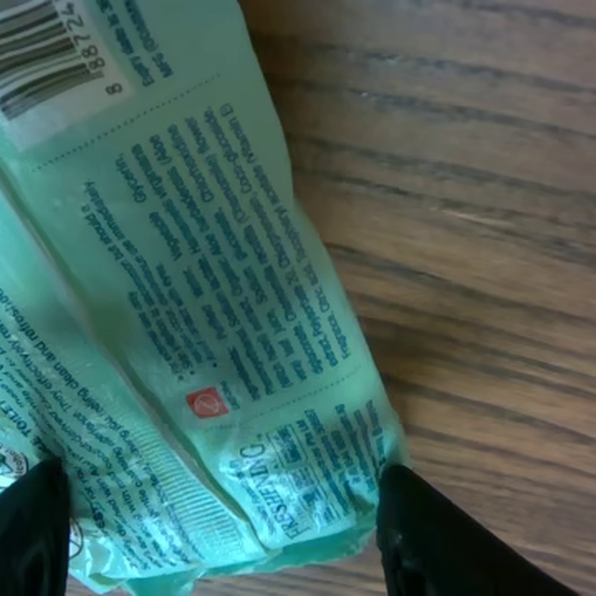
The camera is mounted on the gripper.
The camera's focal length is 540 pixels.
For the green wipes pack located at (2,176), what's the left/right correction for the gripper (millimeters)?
left 31 millimeters
